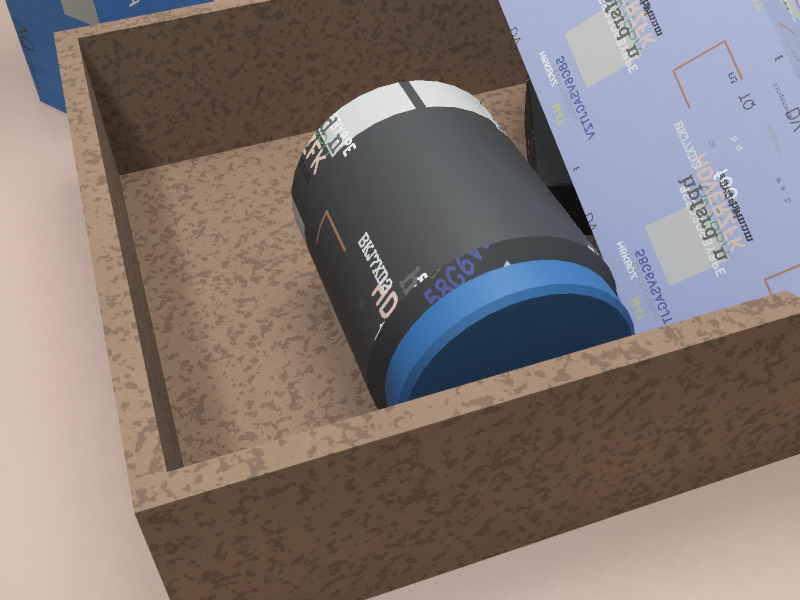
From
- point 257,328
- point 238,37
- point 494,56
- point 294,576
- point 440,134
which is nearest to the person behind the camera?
point 294,576

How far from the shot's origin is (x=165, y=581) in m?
0.26

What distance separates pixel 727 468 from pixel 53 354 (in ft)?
0.83

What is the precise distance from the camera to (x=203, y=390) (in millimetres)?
358

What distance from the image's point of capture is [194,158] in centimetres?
46.7

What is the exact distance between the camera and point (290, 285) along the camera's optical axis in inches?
15.65

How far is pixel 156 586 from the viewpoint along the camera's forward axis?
0.30 metres

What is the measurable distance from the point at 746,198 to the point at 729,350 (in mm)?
47

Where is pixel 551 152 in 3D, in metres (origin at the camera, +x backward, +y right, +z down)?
(-0.409, 0.064, -0.063)

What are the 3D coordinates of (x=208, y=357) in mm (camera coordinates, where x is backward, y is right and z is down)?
(-370, -74, 22)

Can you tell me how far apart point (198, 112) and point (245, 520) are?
0.25 metres

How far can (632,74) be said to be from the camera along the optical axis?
30.4cm

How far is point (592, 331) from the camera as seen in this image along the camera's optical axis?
28.8 centimetres

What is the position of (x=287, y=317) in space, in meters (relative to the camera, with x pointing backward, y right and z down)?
(-0.384, -0.045, 0.007)

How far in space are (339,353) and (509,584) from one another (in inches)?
4.45

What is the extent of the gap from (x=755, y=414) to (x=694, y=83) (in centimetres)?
10.4

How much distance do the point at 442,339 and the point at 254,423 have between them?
0.342 feet

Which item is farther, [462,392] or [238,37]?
[238,37]

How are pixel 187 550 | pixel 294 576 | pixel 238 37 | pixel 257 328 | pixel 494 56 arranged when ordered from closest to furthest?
pixel 187 550
pixel 294 576
pixel 257 328
pixel 238 37
pixel 494 56

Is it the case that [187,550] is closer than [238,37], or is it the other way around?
[187,550]

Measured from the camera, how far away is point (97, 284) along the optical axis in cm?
29.5

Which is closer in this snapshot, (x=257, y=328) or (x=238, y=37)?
(x=257, y=328)

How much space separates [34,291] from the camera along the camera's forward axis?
0.41m
